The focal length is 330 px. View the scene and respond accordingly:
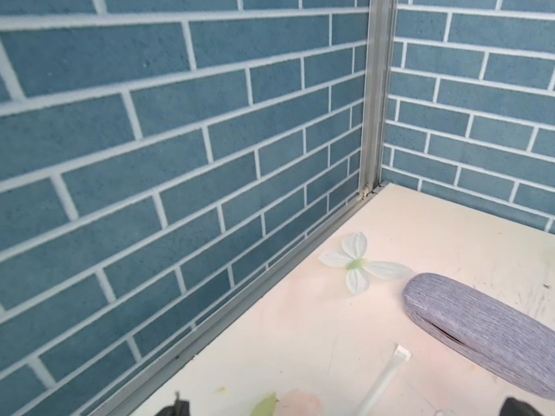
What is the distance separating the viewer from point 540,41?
37.2cm

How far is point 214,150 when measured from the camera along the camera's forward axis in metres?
0.357

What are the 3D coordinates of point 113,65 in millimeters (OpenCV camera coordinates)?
(-113, -95, 269)

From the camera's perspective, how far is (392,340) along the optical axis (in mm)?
303

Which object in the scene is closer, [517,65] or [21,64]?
[21,64]

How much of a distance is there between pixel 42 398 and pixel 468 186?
573mm

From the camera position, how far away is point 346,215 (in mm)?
492

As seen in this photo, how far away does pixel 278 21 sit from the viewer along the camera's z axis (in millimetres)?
367

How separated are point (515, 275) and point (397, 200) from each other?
0.664ft

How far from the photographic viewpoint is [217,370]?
0.305 meters

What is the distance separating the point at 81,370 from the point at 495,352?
360 mm

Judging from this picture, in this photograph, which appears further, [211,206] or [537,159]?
[537,159]

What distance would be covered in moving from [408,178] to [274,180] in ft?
0.933

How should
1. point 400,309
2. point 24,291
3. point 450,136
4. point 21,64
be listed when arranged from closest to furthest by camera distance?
point 21,64 → point 24,291 → point 400,309 → point 450,136

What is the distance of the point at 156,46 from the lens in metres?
0.286

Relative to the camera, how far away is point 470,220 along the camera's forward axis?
451 mm

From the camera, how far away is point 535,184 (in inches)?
16.99

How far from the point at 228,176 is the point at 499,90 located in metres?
0.390

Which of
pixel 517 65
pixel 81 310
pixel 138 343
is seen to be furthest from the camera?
pixel 517 65

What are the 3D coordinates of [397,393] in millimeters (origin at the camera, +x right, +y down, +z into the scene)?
(103, 148, 261)

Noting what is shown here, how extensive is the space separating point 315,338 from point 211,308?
0.153 m

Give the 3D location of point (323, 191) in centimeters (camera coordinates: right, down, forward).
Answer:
(7.8, -2.3, 53.1)

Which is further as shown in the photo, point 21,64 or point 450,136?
point 450,136
